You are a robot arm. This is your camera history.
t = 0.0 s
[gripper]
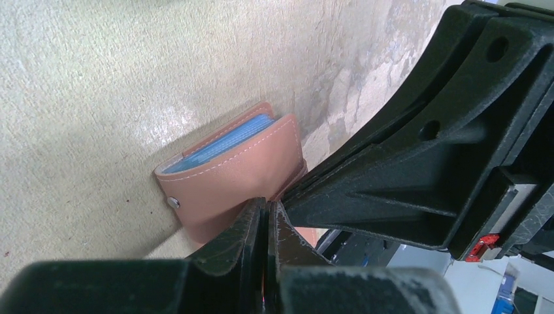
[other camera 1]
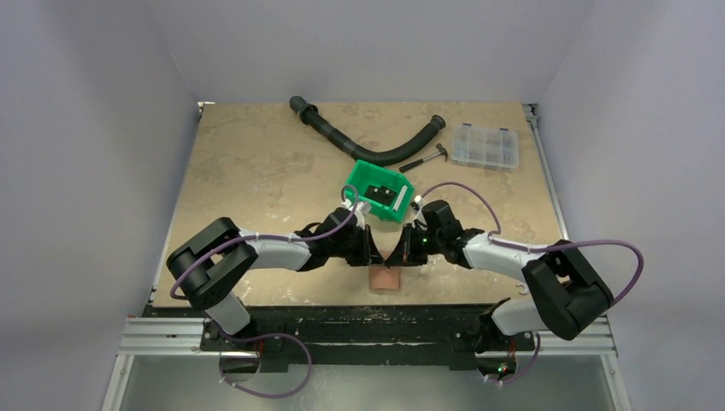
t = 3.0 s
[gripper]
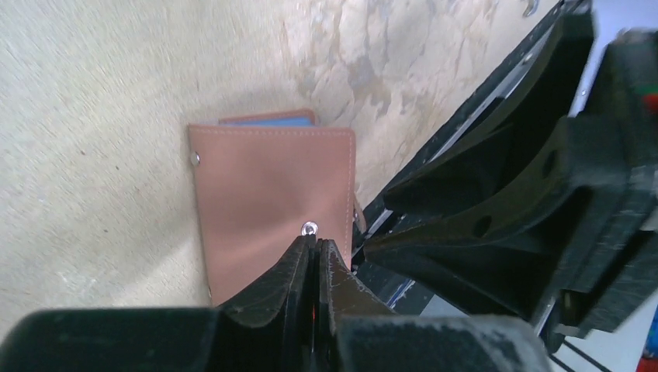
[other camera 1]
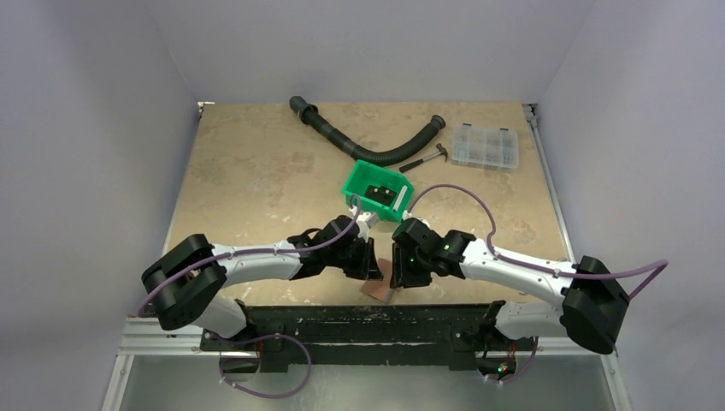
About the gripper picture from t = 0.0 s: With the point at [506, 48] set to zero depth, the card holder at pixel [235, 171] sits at 4.1 cm.
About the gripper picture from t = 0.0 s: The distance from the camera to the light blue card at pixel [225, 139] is 14.3 cm.
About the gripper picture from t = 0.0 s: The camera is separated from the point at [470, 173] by 11.6 cm.
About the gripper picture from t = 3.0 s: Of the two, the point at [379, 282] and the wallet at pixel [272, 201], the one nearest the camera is the wallet at pixel [272, 201].
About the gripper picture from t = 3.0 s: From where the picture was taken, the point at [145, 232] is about 15.2 cm away.
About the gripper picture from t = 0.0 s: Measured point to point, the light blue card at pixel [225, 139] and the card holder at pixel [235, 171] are 2.0 cm apart.
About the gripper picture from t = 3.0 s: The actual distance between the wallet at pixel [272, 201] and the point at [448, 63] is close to 20.9 cm.
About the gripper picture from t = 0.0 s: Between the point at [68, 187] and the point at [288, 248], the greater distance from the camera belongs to the point at [68, 187].
